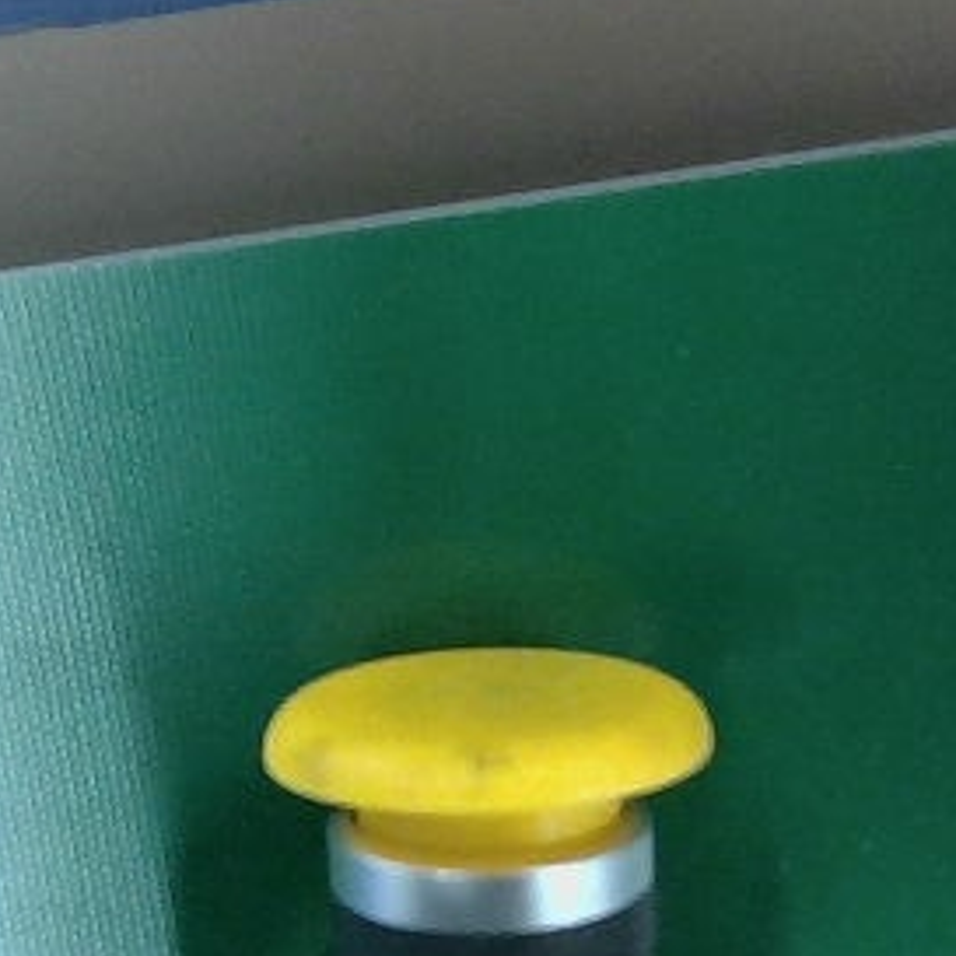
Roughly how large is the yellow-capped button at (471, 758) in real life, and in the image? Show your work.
True size ≈ 4.2 cm
Edge pixels: (264, 758), (705, 758)
Size in pixels = 705 - 264 = 441 px
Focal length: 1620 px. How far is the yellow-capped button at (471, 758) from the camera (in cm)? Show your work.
Distance from the camera = focal length * true size / size in pixels = 1620 * 4.2 / 441 = 15.4 cm
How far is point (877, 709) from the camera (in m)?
0.161
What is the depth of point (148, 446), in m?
0.161
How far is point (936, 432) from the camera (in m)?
0.156
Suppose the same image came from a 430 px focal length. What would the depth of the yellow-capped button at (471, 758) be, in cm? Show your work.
Distance from the camera = focal length * true size / size in pixels = 430 * 4.2 / 441 = 4.1 cm
